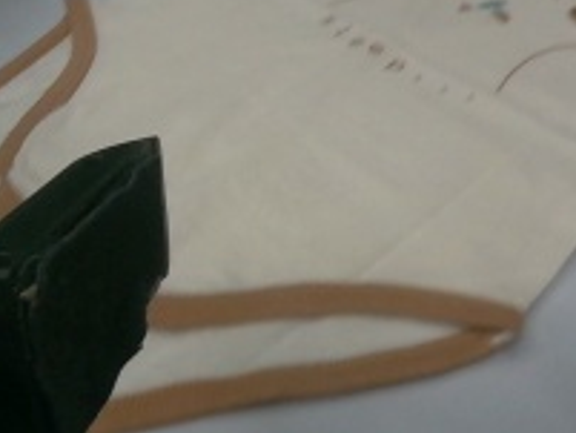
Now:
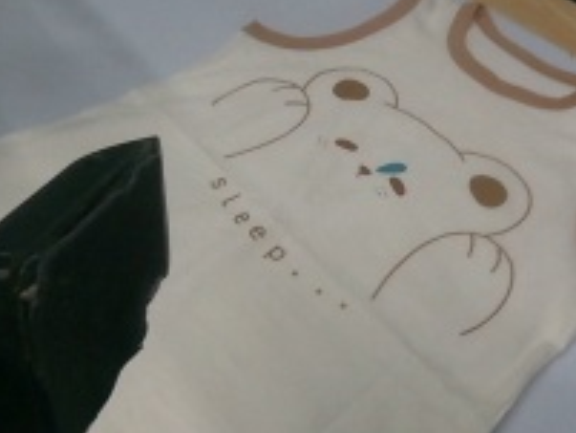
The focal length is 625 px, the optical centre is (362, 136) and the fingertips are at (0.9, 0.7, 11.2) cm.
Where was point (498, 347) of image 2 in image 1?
out of view
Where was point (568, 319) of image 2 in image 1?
out of view
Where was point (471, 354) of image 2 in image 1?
out of view
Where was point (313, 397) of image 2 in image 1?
[459, 159]
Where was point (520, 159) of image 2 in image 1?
out of view
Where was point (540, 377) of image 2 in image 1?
out of view
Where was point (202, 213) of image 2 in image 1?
[317, 41]
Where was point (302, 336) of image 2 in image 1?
[436, 120]
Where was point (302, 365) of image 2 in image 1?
[442, 138]
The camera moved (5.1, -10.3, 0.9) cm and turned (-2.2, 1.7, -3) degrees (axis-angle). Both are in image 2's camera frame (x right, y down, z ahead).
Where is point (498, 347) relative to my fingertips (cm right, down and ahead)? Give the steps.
In image 1: out of view, so can't triangulate
Estimated depth ≈ 26.9 cm
Right of the camera = (x − centre x) × depth ÷ focal length = (498 − 362) × 26.9 ÷ 625 = 5.9 cm
Down from the camera = (y − centre y) × depth ÷ focal length = (347 − 136) × 26.9 ÷ 625 = 9.1 cm
Offset = (right, down, depth) − fingertips = (5.9, 9.1, 26.9) − (0.9, 0.7, 11.2) = (5.0, 8.4, 15.7) cm
Between the fingers? no
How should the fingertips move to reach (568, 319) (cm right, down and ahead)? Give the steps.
In image 1: out of view, so can't triangulate
Estimated depth ≈ 28.0 cm
Right of the camera = (x − centre x) × depth ÷ focal length = (568 − 362) × 28.0 ÷ 625 = 9.2 cm
Down from the camera = (y − centre y) × depth ÷ focal length = (319 − 136) × 28.0 ÷ 625 = 8.2 cm
Offset = (right, down, depth) − fingertips = (9.2, 8.2, 28.0) − (0.9, 0.7, 11.2) = (8.3, 7.5, 16.8) cm
Between the fingers? no
